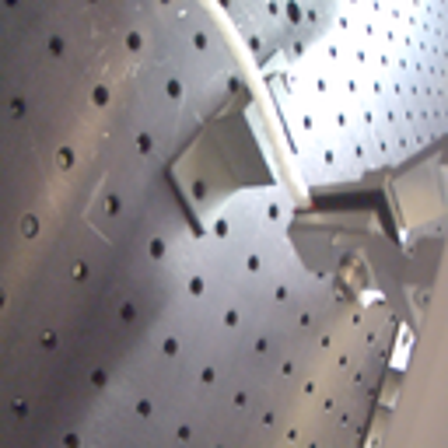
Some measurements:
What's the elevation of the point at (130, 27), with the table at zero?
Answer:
Approx. 0.000 m
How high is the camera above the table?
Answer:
Approx. 0.147 m
